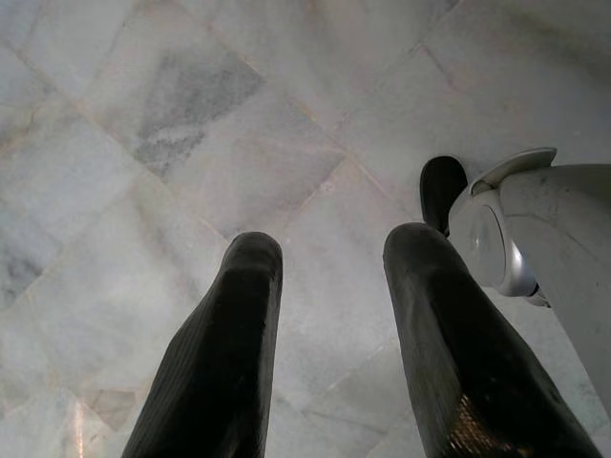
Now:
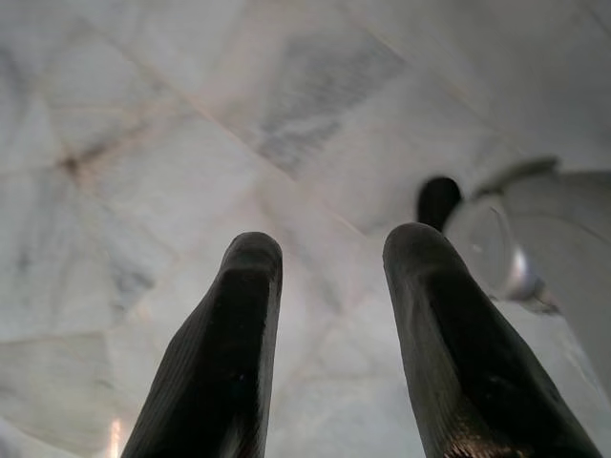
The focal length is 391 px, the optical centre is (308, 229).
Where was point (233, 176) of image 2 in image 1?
[112, 176]
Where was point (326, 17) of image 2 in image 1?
[195, 35]
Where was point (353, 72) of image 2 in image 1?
[218, 87]
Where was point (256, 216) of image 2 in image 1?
[131, 214]
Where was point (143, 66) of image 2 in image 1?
[34, 69]
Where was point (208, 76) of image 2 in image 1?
[91, 83]
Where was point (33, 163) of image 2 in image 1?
out of view
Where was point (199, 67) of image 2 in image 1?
[83, 74]
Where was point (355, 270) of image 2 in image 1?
[217, 270]
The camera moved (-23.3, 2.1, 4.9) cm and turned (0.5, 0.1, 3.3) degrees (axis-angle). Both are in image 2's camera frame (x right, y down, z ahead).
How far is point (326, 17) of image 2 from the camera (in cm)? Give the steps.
Match in image 1: (195, 35)
Lens distortion: small
Without the rotation = (195, 35) rotated by (-0.5, -0.1, -3.3) degrees = (184, 46)
Shift in x = 184 - 326 = -142 px
Pixels from centre = 184 - 308 = -124 px
Depth = (focal length * move right - pixels from centre * move ahead) / shift = (391 * (-23.3) - (-124) * 4.9) / (-142) = (-9110.3 - (-607.6)) / (-142) = -8502.7 / (-142) = 59.9 cm
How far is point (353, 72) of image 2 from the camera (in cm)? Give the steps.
Match in image 1: (218, 87)
Lens distortion: small
Without the rotation = (218, 87) rotated by (-0.5, -0.1, -3.3) degrees = (210, 96)
Shift in x = 210 - 353 = -143 px
Pixels from centre = 210 - 308 = -98 px
Depth = (focal length * move right - pixels from centre * move ahead) / shift = (391 * (-23.3) - (-98) * 4.9) / (-143) = (-9110.3 - (-480.2)) / (-143) = -8630.1 / (-143) = 60.4 cm
